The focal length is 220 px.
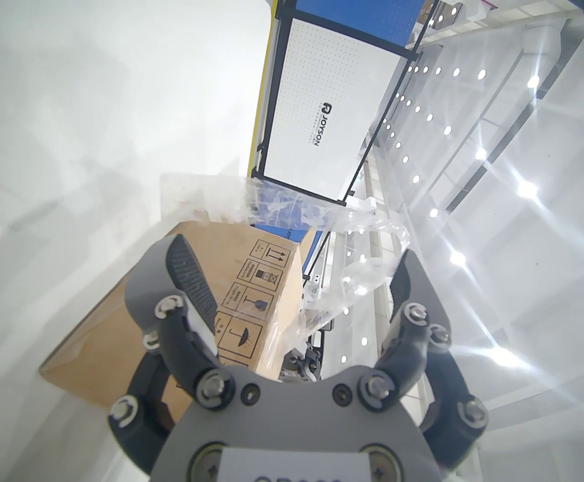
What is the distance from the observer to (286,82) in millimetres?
1993

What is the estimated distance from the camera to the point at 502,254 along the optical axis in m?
3.608

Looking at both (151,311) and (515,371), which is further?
(515,371)

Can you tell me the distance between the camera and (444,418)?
0.061 metres

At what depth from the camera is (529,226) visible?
327.6cm

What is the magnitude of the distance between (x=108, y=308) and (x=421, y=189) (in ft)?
22.232

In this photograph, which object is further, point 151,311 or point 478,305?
point 478,305

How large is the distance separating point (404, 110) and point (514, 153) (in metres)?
4.246

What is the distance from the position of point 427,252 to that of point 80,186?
592.5cm

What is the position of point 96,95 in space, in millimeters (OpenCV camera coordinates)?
(-132, -96, 132)

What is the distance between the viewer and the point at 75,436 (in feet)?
0.659

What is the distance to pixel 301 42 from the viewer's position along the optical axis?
1.792m

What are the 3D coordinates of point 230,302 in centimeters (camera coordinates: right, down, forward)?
(-7.1, 6.6, 23.4)

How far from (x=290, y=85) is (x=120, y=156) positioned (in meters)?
2.302

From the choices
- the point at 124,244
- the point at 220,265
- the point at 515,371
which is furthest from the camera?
the point at 515,371

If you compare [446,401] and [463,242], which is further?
[463,242]

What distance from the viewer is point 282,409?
56 mm

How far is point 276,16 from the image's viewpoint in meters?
1.702

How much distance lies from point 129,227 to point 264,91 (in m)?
2.309

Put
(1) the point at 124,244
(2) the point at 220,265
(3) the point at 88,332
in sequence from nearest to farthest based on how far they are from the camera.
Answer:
(3) the point at 88,332 < (1) the point at 124,244 < (2) the point at 220,265

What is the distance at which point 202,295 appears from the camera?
10.5cm

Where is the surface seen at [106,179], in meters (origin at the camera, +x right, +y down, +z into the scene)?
(-0.148, -0.049, 0.163)

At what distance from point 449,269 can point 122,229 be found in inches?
214.50
